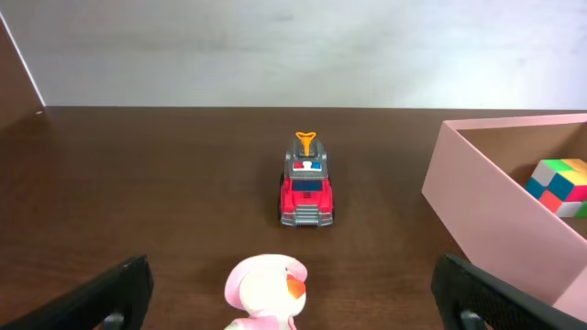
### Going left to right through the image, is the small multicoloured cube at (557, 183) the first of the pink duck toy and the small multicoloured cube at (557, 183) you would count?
No.

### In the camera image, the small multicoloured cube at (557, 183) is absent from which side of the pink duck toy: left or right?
Left.

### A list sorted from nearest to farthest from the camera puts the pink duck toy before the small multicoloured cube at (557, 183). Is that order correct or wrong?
Correct.

